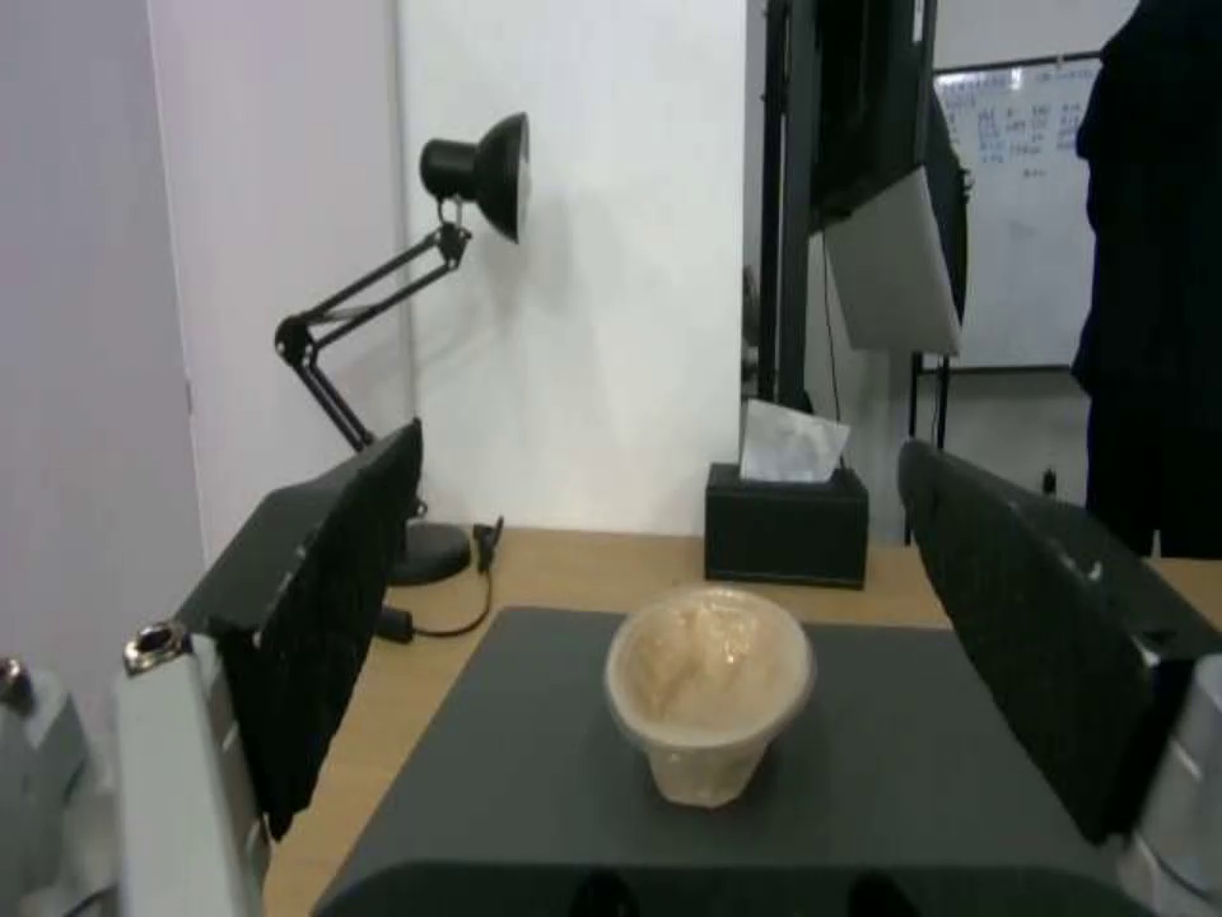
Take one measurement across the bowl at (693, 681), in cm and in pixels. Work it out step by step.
True size ≈ 14.9 cm
Edges: (618, 627), (774, 740)
Apparent size = √((774 − 618)² + (740 − 627)²) = 193 px
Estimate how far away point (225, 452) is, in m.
1.070
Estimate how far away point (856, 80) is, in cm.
85.3
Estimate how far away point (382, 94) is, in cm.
93.9
